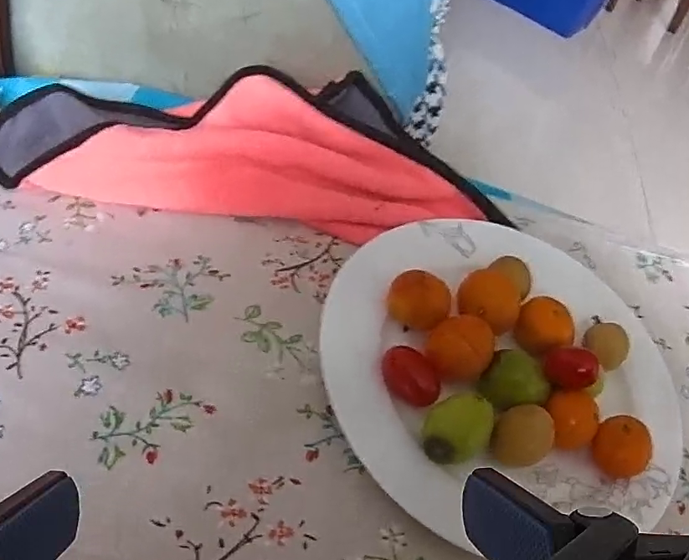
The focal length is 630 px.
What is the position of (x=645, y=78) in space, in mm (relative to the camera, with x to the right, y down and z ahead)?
(883, -591, 1603)

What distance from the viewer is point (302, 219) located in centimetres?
35.2

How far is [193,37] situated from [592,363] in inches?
12.87

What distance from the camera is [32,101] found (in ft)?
1.086

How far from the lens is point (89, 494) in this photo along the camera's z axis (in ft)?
0.721

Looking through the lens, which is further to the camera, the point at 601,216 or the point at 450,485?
the point at 601,216

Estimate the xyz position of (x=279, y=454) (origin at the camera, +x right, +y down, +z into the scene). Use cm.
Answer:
(-2.7, 7.3, 25.3)

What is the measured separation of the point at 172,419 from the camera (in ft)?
0.825

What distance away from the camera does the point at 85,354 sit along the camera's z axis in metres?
0.262

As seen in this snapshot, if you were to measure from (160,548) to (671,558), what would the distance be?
0.188 m

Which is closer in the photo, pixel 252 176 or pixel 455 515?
pixel 455 515

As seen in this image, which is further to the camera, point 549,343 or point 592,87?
point 592,87

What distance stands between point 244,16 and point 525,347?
0.271m

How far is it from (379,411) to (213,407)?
72 mm

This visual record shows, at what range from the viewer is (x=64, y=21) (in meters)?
0.407

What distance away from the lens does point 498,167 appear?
1.054 meters

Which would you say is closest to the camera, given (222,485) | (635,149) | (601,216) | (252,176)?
(222,485)

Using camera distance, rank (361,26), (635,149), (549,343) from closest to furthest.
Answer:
(549,343), (361,26), (635,149)

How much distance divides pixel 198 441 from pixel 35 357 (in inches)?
3.32

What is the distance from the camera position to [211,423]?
0.839ft

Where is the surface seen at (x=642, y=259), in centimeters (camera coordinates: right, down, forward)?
(21.7, -1.7, 41.8)

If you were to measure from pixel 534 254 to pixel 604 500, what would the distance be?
0.507ft

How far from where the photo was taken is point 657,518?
0.257m
